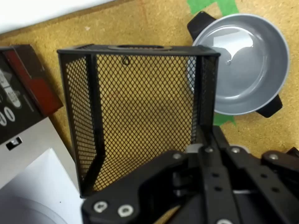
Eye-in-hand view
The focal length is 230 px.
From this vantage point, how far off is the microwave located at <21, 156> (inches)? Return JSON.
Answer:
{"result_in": 11.7}
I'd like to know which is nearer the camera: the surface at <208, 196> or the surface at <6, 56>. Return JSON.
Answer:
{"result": "surface at <208, 196>"}
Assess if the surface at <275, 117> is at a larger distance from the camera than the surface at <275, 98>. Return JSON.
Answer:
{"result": true}
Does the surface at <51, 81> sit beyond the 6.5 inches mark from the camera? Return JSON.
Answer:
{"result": true}
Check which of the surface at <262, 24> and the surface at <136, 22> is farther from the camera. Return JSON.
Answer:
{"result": "surface at <136, 22>"}
